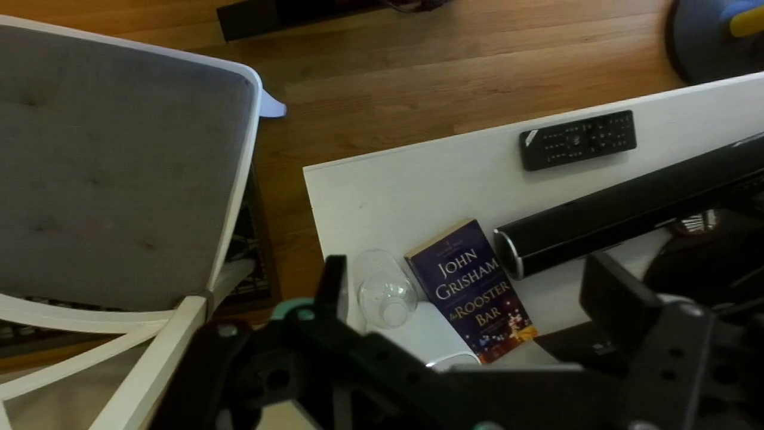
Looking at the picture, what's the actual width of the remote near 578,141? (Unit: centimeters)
I'd say 5.4cm.

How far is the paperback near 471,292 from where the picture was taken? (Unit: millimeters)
Its depth is about 595mm.

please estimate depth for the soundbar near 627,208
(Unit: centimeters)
The soundbar near 627,208 sits about 56.7cm away.

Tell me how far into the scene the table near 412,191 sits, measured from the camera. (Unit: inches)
Close to 23.8in.

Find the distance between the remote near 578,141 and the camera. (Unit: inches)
Roughly 23.4in.

